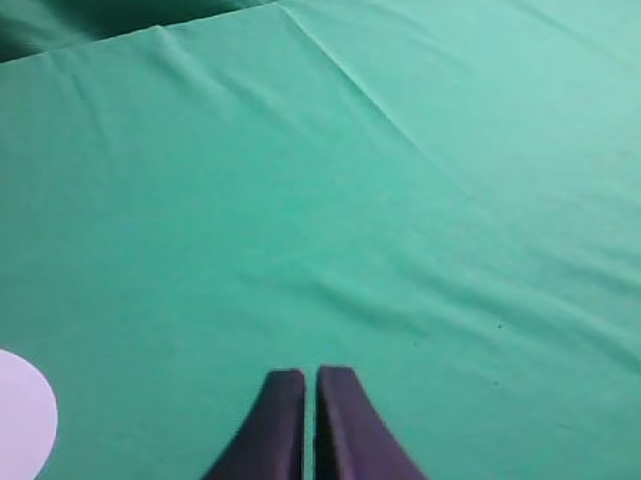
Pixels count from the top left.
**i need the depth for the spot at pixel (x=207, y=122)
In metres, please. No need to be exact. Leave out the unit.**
0.60

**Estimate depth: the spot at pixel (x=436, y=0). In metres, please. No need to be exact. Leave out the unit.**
0.76

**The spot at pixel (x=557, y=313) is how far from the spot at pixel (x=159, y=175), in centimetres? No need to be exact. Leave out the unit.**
31

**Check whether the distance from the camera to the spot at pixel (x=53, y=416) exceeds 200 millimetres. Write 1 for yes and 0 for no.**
1

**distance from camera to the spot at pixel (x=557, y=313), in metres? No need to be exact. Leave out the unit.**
0.44

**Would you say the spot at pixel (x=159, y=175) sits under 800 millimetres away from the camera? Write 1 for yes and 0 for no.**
1

